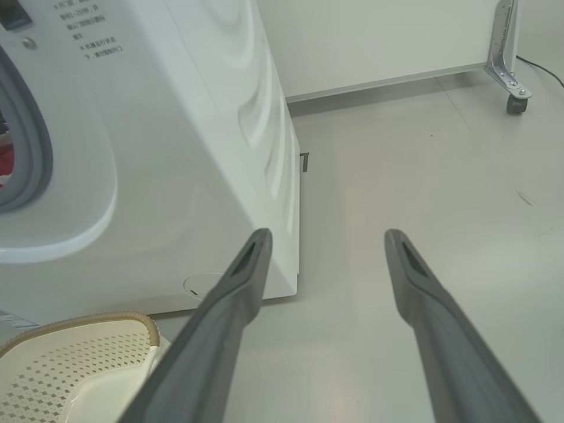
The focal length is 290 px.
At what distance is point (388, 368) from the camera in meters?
0.37

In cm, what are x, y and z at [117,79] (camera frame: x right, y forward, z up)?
(-11.9, 22.5, 9.5)

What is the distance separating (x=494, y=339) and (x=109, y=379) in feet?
1.98

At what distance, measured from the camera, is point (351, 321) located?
1.436 ft

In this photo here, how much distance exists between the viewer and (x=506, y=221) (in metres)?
0.47

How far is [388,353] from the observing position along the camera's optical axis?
38.7 centimetres

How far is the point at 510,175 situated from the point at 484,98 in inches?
12.37

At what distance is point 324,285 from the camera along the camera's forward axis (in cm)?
49.8

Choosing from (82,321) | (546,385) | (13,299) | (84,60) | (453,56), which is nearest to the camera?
(84,60)

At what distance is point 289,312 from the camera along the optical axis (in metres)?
0.48

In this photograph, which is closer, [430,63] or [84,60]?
[84,60]

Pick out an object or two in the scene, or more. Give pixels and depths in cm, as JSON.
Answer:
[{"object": "washing machine", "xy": [175, 147], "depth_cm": 26.4}]

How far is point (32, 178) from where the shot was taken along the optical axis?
31.5 centimetres

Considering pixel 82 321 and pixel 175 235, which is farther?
pixel 82 321

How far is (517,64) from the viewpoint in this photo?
813 millimetres

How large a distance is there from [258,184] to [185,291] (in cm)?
20.8

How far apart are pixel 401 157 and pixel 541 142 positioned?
1.000 feet

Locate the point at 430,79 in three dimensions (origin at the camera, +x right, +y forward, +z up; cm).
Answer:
(45.7, 87.3, 41.3)
